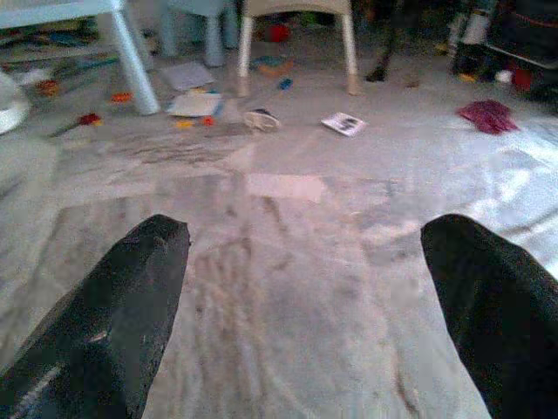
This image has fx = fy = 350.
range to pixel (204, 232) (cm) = 103.8
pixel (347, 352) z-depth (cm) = 80.9
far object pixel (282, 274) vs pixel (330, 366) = pixel (282, 274)
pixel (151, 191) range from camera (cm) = 115.7
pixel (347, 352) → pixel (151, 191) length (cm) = 77.1
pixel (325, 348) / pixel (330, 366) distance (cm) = 4.0
